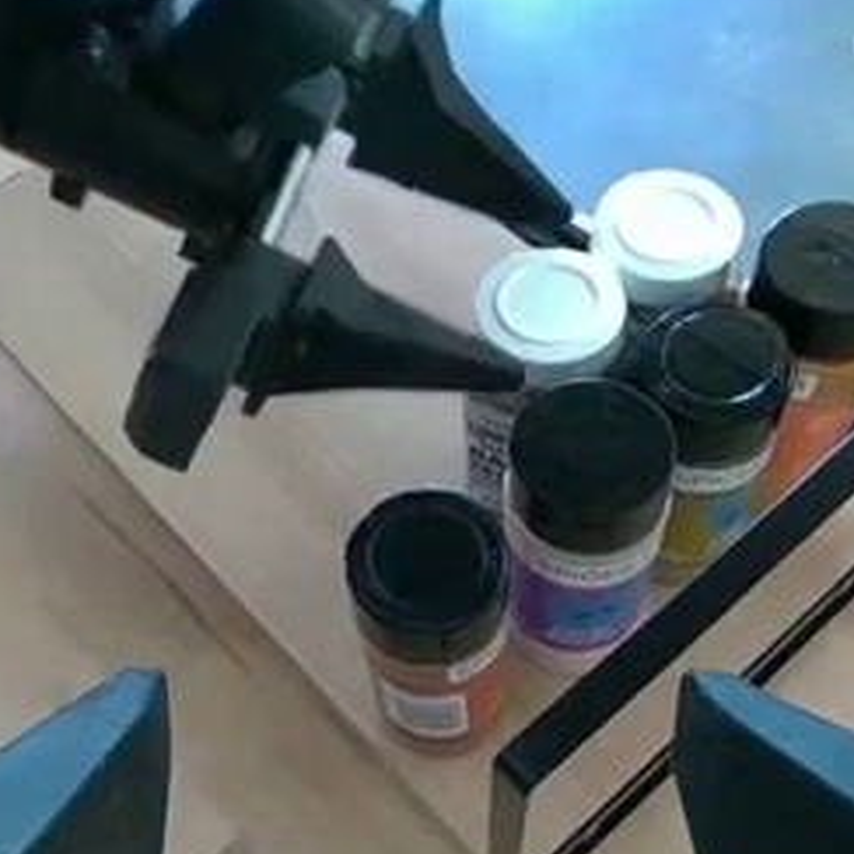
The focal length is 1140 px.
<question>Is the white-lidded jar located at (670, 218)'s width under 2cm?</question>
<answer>No.</answer>
